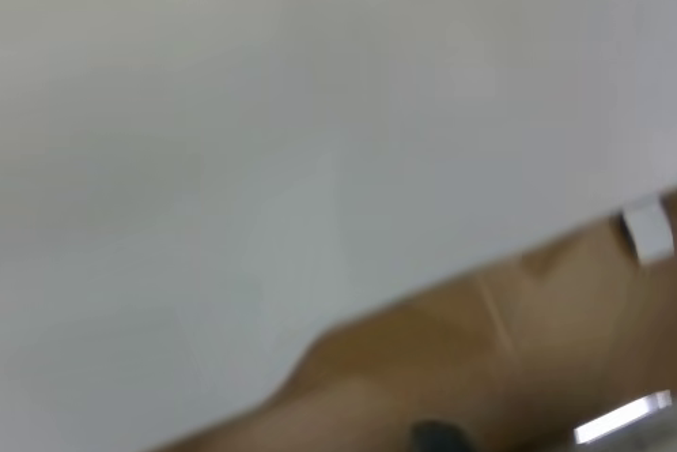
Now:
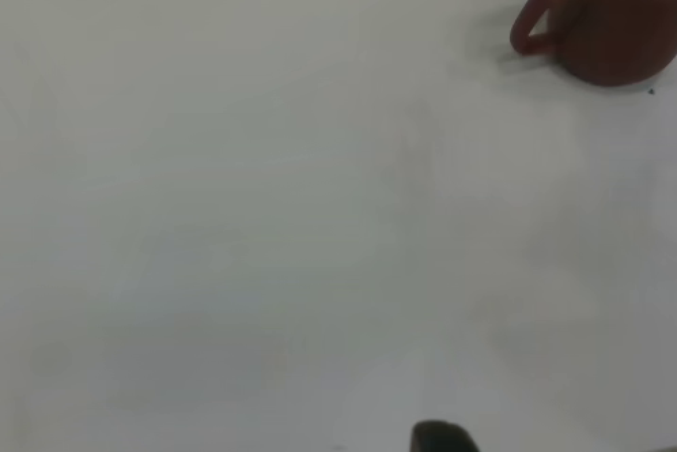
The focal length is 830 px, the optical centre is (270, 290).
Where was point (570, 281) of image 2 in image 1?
[471, 64]
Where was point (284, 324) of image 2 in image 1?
[172, 165]
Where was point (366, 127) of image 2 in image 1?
out of view
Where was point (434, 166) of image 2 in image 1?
out of view
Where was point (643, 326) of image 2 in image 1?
[550, 103]
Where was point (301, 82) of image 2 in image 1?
out of view
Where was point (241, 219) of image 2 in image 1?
[100, 47]
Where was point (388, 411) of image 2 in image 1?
[297, 243]
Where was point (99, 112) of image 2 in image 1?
out of view
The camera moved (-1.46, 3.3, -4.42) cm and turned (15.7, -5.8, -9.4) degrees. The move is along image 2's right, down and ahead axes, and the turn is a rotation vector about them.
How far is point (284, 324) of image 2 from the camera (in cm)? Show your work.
In image 1: (172, 165)
Lens distortion: small
Corrected for the turn = (172, 165) rotated by (-15.7, 5.8, 9.4) degrees = (260, 386)
Disparity in y = 386 - 324 = 62 px
Pixels from centre = 386 - 290 = 96 px
Depth = (focal length × move down - pixels from centre × move ahead) / disparity = (830 × 3.3 - 96 × (-4.42)) / 62 = (2739 - (-424.32)) / 62 = 3163.32 / 62 = 51.0 cm
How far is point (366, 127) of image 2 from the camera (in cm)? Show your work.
In image 1: out of view, so can't triangulate
Depth by eye ≈ 58.2 cm
